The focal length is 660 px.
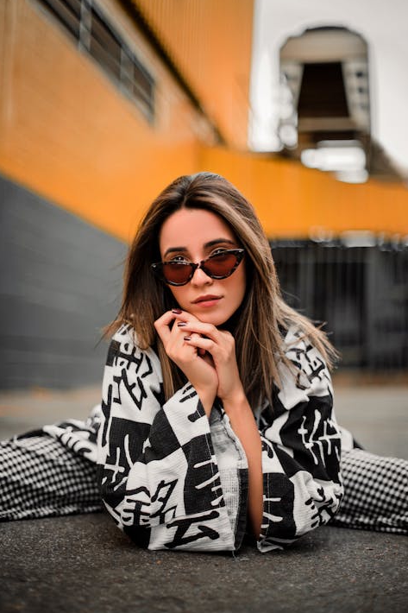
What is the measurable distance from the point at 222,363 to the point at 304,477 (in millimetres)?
398

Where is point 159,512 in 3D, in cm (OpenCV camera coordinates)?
(-12, 57, 181)

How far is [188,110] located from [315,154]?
3429 millimetres

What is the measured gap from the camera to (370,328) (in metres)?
12.6

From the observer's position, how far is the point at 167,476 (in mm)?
1819

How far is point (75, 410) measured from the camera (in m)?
5.69

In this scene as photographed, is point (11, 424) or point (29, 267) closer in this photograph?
point (11, 424)

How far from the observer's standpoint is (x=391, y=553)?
200 centimetres

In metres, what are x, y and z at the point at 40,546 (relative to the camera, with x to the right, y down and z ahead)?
(-0.49, 0.72, 1.95)

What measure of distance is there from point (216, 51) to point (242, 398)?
11416mm

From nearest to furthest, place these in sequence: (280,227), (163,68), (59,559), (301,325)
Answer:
(59,559), (301,325), (163,68), (280,227)

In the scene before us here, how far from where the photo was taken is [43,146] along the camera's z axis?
264 inches

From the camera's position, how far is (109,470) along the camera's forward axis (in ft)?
6.16

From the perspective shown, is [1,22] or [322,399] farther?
[1,22]

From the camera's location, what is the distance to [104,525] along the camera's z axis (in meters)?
2.31

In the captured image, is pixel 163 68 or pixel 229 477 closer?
pixel 229 477

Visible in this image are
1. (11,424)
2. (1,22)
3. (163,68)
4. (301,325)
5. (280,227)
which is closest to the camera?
(301,325)

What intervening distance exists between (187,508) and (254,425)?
0.31 metres

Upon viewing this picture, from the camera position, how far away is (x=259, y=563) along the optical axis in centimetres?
182

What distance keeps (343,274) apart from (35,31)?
26.4ft

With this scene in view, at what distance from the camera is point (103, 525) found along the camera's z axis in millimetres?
2307

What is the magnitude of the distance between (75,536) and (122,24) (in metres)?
7.69

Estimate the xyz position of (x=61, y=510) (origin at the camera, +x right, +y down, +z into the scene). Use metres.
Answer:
(-0.53, 0.76, 2.43)
